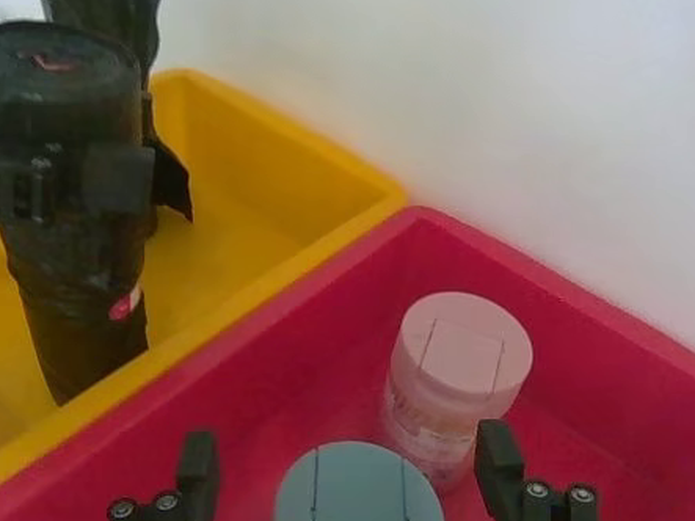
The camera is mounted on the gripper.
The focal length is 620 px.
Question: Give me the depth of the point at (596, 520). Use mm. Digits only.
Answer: 141

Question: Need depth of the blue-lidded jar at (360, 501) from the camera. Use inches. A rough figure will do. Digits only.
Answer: 7

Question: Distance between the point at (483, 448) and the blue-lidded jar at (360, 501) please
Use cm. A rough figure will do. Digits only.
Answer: 4

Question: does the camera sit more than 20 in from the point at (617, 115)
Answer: no

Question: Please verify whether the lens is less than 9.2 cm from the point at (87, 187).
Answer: no

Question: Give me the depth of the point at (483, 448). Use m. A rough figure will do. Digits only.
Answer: 0.17

